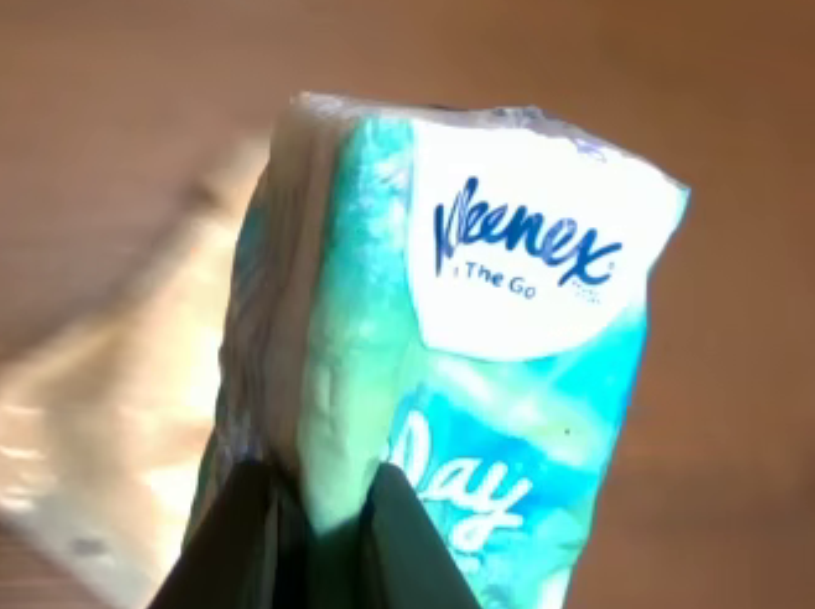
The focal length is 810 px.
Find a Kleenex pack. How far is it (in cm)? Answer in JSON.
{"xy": [454, 233], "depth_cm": 9.2}
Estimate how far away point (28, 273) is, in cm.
38.3
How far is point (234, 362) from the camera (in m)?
0.11
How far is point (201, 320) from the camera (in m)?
0.37
